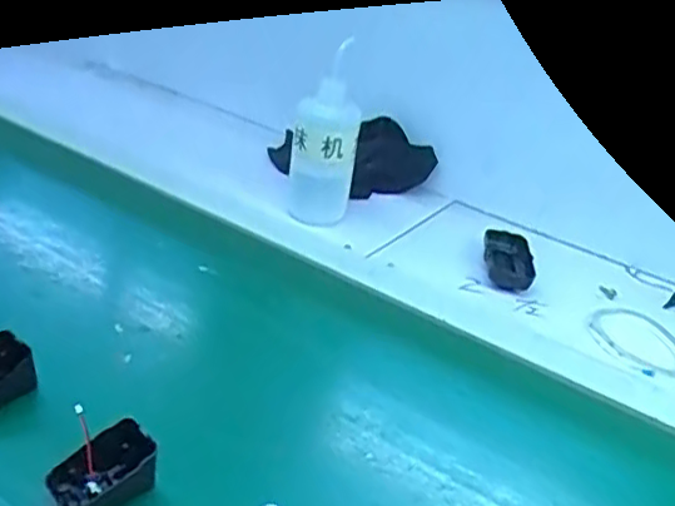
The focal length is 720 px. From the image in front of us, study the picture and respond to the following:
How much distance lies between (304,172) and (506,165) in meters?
0.28

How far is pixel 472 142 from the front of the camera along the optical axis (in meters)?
1.00

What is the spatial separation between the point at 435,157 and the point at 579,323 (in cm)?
37.7

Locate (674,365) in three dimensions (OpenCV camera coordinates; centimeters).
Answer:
(34.4, 11.4, 73.5)

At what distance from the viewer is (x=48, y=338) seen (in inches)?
24.93

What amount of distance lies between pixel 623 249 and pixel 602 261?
0.221 feet

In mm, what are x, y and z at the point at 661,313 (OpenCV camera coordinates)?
(370, 69, 821)

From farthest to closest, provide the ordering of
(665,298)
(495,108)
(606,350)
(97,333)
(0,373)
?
(495,108), (665,298), (606,350), (97,333), (0,373)

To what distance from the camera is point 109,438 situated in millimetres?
502

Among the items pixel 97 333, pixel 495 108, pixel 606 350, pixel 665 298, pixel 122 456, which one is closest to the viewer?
pixel 122 456

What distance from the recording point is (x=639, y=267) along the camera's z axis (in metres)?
0.92

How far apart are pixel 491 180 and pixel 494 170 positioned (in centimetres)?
1.5

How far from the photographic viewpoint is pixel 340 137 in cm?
88.3

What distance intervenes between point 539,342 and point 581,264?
0.20 metres

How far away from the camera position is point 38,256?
2.663 feet

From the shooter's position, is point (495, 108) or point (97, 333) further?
point (495, 108)

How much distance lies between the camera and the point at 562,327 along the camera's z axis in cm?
77.0

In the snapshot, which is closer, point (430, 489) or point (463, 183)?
point (430, 489)

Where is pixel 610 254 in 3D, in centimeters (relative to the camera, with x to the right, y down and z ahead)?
(35.7, 0.2, 94.0)

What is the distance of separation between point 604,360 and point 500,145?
36.8cm

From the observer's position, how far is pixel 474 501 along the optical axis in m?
0.54

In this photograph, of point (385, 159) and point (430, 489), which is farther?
point (385, 159)

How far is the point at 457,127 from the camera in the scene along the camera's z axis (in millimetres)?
1003
